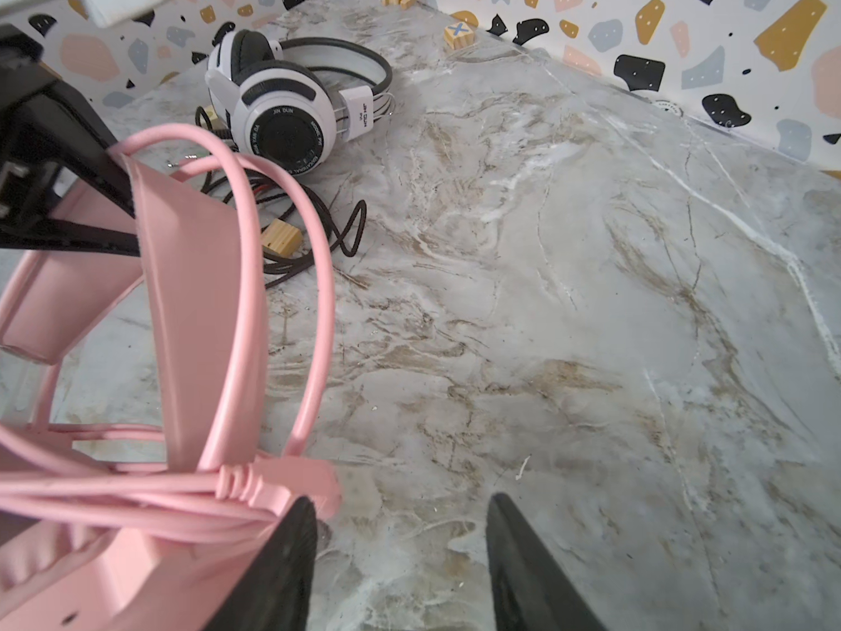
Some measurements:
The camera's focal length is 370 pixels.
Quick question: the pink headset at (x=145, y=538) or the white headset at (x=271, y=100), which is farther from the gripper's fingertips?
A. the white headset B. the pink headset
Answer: A
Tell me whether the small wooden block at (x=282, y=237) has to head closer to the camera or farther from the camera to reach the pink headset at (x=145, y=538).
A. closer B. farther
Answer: A
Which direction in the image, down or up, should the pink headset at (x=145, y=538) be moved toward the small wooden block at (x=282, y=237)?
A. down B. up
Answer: B
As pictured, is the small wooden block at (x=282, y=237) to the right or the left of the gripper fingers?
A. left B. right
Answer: A
